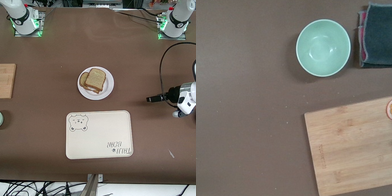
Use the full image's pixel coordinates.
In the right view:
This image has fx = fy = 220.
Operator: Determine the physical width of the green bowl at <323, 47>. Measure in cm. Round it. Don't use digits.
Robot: Twelve centimetres.
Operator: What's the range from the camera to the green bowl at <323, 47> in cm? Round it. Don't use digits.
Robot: Fifty-one centimetres.
